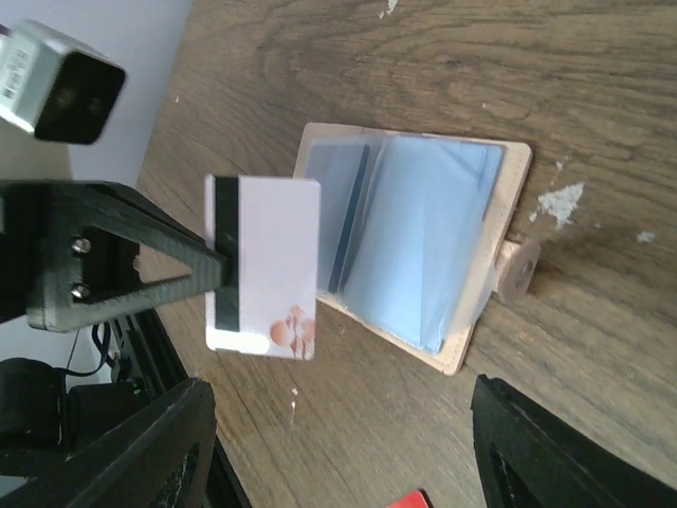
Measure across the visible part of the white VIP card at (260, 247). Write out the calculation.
True size ~ 8.4 cm
Edge pixels: (256, 354), (263, 177)
Size in the image = sqrt((263 - 256)**2 + (354 - 177)**2) = 177 px
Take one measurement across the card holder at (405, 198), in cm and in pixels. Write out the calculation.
True size ~ 9.7 cm
Edge pixels: (358, 314), (411, 136)
Size in the image = sqrt((411 - 358)**2 + (314 - 136)**2) = 186 px
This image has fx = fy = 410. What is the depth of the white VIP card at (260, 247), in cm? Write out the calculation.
Distance from the camera = focal length * true size / size in the image = 410 * 8.4 / 177 = 19.5 cm
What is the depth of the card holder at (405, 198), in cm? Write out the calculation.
Distance from the camera = focal length * true size / size in the image = 410 * 9.7 / 186 = 21.4 cm
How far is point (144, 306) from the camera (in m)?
0.191
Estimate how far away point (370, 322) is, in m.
0.215
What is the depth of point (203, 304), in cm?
36.3
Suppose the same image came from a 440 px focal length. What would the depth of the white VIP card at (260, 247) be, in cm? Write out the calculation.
Distance from the camera = focal length * true size / size in the image = 440 * 8.4 / 177 = 20.9 cm
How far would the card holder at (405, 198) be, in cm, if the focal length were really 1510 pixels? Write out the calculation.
Distance from the camera = focal length * true size / size in the image = 1510 * 9.7 / 186 = 78.7 cm
